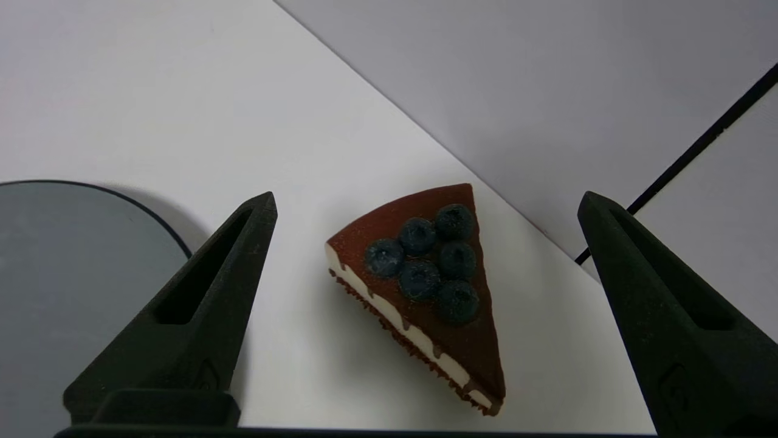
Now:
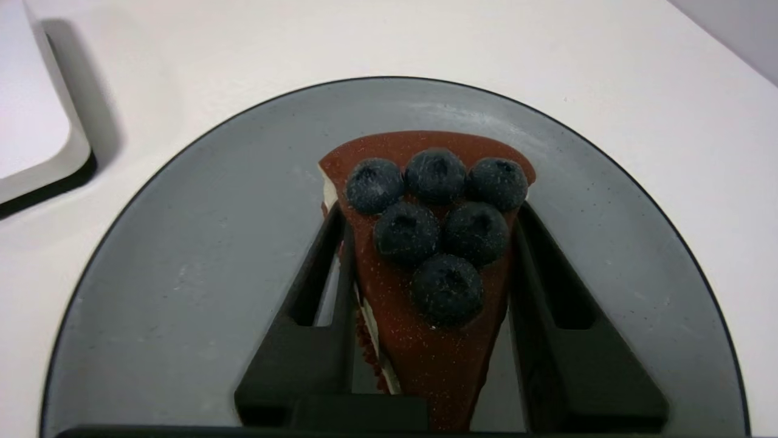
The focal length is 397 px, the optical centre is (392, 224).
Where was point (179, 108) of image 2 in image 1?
out of view
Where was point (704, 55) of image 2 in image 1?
[341, 64]
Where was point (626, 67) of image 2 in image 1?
[273, 91]
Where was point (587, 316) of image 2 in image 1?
on the gripper
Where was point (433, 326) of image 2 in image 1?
on the gripper
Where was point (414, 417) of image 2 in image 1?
on the gripper
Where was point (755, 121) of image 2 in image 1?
[372, 121]
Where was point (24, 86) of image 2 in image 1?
out of view
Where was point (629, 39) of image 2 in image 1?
[279, 61]
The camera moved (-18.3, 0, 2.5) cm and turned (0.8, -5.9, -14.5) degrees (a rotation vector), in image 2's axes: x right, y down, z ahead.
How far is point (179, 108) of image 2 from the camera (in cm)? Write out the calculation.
Match in image 1: out of view, so can't triangulate
Depth ≈ 21.8 cm
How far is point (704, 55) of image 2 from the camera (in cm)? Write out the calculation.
Match in image 1: (341, 64)
Lens distortion: small
Corrected for the turn = (341, 64) rotated by (-0.8, 5.9, 14.5) degrees = (422, 68)
Shift in x = 422 - 704 = -282 px
Pixels from centre = 422 - 392 = 30 px
Depth = (focal length * move right - pixels from centre * move ahead) / shift = (397 * (-18.3) - 30 * 2.5) / (-282) = (-7265.1 - 75) / (-282) = -7340.1 / (-282) = 26.0 cm
